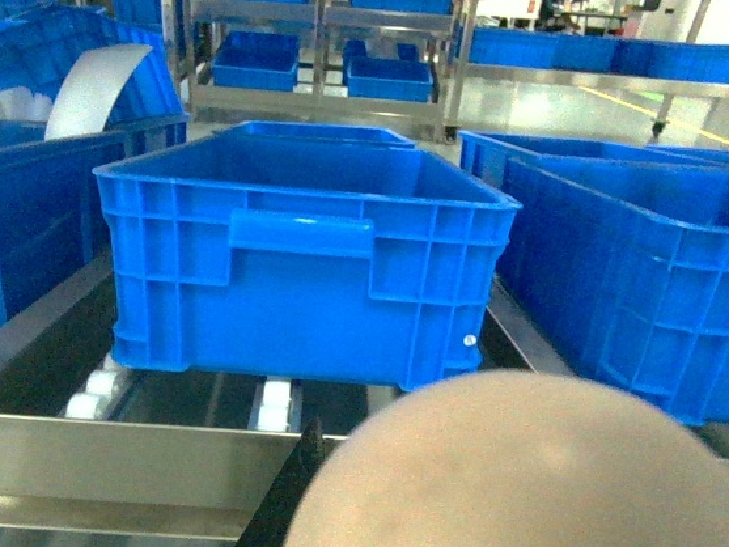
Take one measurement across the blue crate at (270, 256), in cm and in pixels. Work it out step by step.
Actual size ≈ 29.1 cm
Edges: (113, 245), (491, 273)
Size in the image = sqrt((491 - 113)^2 + (273 - 245)^2) = 379 px
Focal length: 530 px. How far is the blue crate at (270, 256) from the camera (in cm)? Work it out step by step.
Distance = focal length * actual size / size in the image = 530 * 29.1 / 379 = 40.7 cm
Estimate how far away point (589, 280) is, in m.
0.493
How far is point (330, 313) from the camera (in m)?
0.422
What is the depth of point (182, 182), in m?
0.375
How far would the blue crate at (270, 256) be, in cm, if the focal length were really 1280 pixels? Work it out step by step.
Distance = focal length * actual size / size in the image = 1280 * 29.1 / 379 = 98.3 cm
